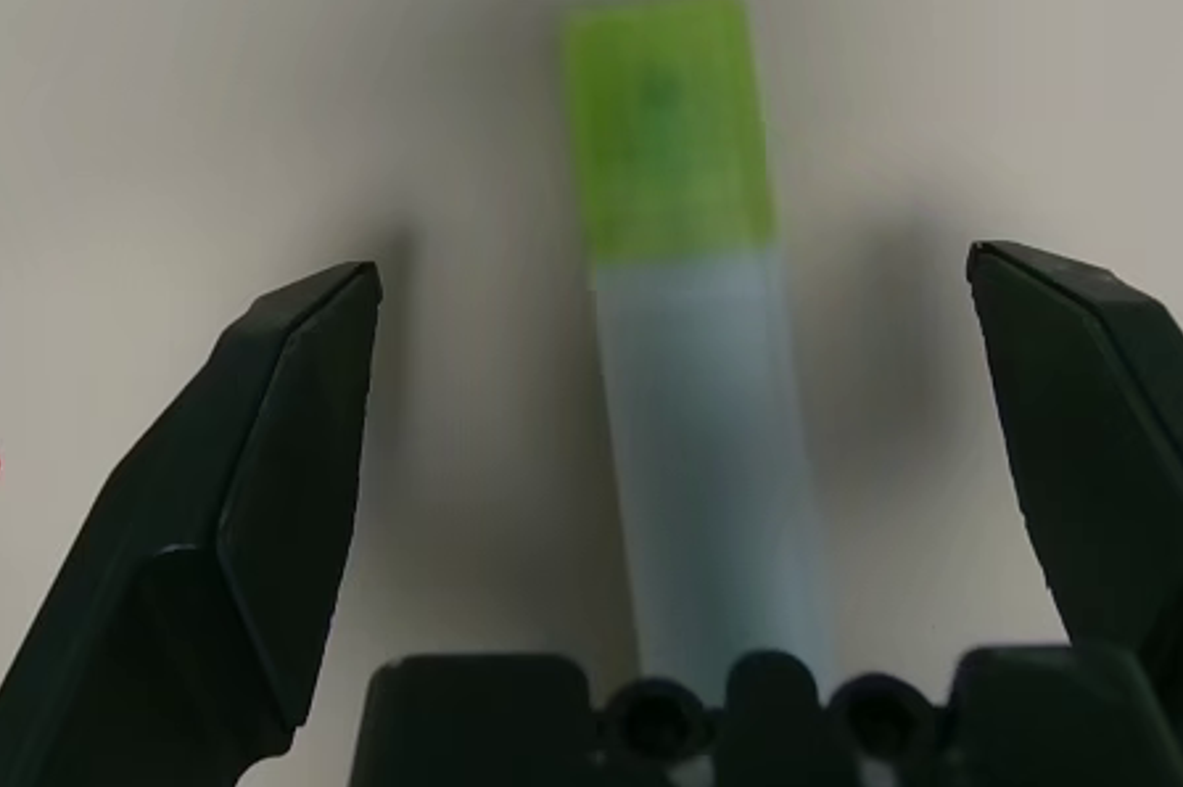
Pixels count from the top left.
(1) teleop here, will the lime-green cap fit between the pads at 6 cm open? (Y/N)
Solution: Y
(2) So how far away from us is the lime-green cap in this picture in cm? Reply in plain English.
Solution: The image puts the lime-green cap at a depth of 14.0 cm.
